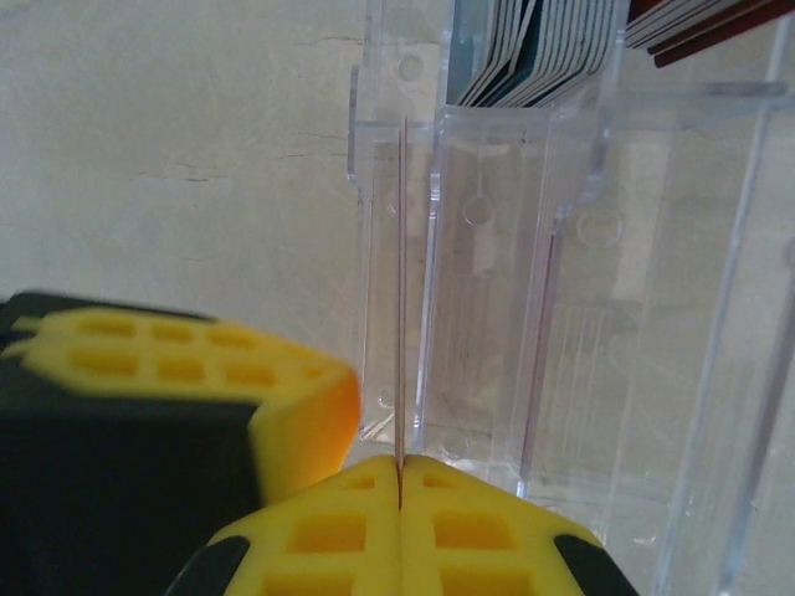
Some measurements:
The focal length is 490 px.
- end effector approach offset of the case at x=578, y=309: 5.4 centimeters
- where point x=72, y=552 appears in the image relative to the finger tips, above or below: below
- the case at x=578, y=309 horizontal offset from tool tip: right: 5.1 centimeters
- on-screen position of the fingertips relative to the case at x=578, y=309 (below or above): below
